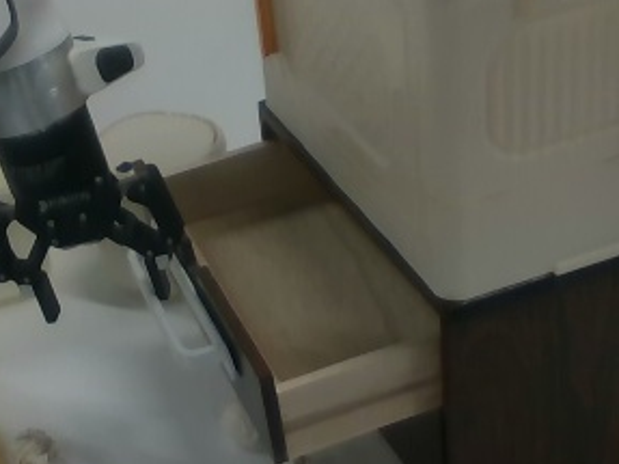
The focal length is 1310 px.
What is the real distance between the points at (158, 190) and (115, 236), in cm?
4.6
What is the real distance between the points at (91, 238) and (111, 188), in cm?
4.4
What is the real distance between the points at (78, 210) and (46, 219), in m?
0.025
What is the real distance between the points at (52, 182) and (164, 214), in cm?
8.7
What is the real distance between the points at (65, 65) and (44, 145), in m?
0.058
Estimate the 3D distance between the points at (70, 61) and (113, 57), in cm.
3.9
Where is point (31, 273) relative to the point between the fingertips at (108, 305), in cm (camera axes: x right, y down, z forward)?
-5.7, -2.5, -2.2
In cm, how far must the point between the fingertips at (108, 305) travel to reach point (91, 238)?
6.7
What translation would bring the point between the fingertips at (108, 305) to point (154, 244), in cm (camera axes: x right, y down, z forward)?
3.7, -4.7, -4.0
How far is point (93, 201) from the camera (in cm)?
95.9
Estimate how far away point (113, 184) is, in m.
0.965
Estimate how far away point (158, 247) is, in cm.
97.7
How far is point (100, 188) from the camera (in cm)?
95.3
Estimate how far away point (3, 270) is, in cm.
99.6
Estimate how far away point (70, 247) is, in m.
0.985
